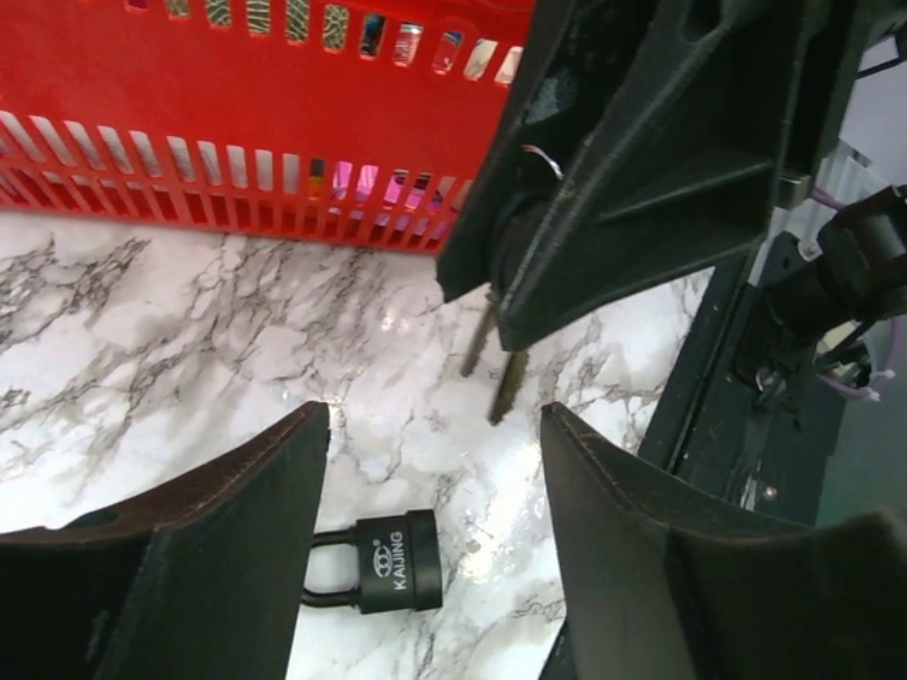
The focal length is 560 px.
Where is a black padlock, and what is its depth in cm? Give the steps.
Location: (398, 551)
Endpoints: (368, 519), (373, 612)
Span in the image = √((373 - 368)² + (612 - 519)²) = 93 px
Real span ≈ 5.1 cm
Depth = focal length × real span / span in the image = 560 × 5.1 / 93 = 30.7 cm
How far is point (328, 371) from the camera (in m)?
0.379
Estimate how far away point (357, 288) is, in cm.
41.1
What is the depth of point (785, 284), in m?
0.503
